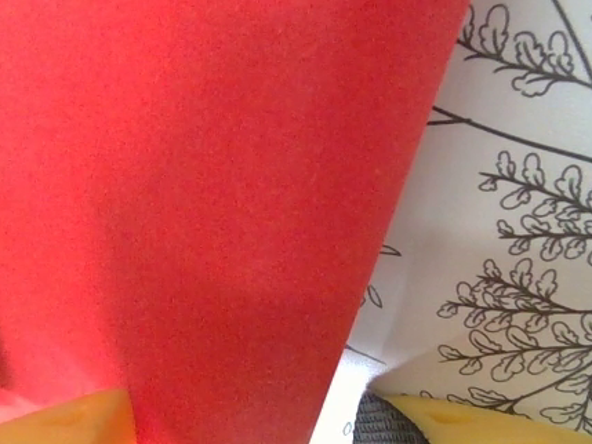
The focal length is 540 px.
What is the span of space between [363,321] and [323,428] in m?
0.024

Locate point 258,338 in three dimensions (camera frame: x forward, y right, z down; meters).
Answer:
(0.086, -0.006, 0.018)

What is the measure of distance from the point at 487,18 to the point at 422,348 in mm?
48

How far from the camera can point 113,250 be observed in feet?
0.289

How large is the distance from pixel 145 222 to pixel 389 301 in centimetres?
3.9

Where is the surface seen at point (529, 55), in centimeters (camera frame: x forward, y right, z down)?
(6.3, 2.7, -1.9)

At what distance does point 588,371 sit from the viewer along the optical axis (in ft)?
0.257

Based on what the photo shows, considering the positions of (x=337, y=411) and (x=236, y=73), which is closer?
(x=236, y=73)

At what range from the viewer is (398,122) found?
6.8 cm

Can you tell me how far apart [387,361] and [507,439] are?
0.78 inches

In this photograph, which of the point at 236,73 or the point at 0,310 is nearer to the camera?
the point at 236,73

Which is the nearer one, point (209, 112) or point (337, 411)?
point (209, 112)

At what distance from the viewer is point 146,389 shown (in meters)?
0.098

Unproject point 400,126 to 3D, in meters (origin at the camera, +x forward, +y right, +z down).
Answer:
(0.069, 0.013, -0.012)

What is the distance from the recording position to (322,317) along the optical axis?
83 millimetres

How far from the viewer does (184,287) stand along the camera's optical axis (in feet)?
0.282

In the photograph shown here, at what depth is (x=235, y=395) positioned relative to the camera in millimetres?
92

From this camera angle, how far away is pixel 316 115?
0.069 meters

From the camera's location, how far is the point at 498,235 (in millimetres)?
73

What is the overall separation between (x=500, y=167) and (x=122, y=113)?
2.07 inches
